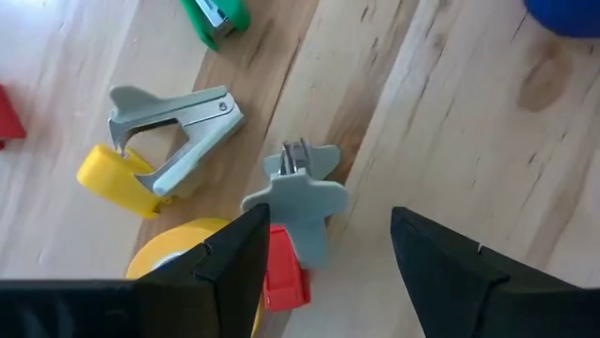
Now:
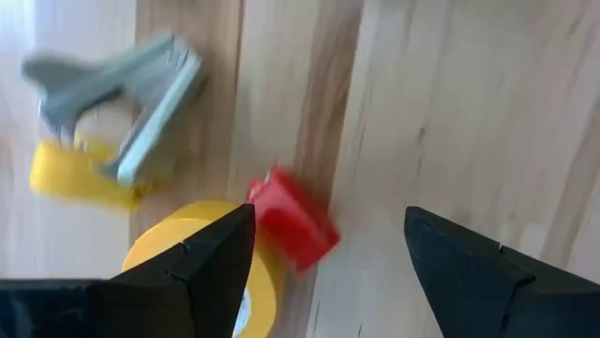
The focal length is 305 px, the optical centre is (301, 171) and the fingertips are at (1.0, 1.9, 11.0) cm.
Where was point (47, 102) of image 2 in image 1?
[116, 118]
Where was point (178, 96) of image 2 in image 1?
[220, 135]
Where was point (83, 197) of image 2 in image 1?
[114, 199]
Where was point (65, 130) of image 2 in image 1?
[119, 143]
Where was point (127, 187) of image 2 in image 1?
[158, 197]
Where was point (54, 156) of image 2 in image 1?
[105, 161]
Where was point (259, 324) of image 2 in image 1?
out of view
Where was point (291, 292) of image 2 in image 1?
[264, 326]
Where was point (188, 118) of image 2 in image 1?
[219, 153]
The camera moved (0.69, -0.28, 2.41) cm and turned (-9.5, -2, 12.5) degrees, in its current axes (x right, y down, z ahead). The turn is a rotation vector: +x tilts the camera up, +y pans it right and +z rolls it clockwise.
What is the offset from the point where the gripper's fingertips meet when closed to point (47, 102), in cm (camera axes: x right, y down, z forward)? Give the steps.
Match in image 1: (116, 118)
Lens distortion: small
Corrected for the turn = (116, 118) rotated by (9.5, 2, -12.5) degrees = (112, 108)
Disparity in x = 112 - 47 = 65 px
Pixels from centre = 112 - 301 = -189 px
Depth = (focal length · move right - pixels from centre · move ahead) / disparity = (305 · 0.69 - (-189) · 2.41) / 65 = (210.45 - (-455.49)) / 65 = 665.94 / 65 = 10.2 cm
Right of the camera ≈ -8.7 cm
Down from the camera ≈ -2.3 cm
Offset = (right, down, depth) - fingertips = (-8.7, -2.3, 10.2) - (1.0, 1.9, 11.0) = (-9.7, -4.2, -0.8) cm
Would closing now pinch that exact spot? no
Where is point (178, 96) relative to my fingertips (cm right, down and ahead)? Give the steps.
Match in image 1: (220, 135)
Lens distortion: small
Corrected for the turn = (220, 135) rotated by (9.5, 2, -12.5) degrees = (218, 101)
Disparity in x = 218 - 178 = 40 px
Pixels from centre = 218 - 301 = -83 px
Depth = (focal length · move right - pixels from centre · move ahead) / disparity = (305 · 0.69 - (-83) · 2.41) / 40 = (210.45 - (-200.03)) / 40 = 410.48 / 40 = 10.3 cm
Right of the camera = (x - centre x) · depth / focal length = (178 - 301) · 10.3 / 305 = -4.2 cm
Down from the camera = (y - centre y) · depth / focal length = (96 - 171) · 10.3 / 305 = -2.5 cm
Offset = (right, down, depth) - fingertips = (-4.2, -2.5, 10.3) - (1.0, 1.9, 11.0) = (-5.2, -4.4, -0.7) cm
Would closing now pinch that exact spot? no
